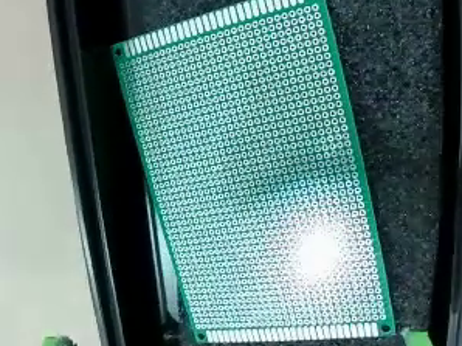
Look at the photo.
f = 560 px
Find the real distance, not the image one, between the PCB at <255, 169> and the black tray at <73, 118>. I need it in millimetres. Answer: about 65 mm
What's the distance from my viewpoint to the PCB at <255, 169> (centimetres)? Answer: about 18.9 cm
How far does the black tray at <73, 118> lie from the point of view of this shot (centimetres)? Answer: about 18.7 cm
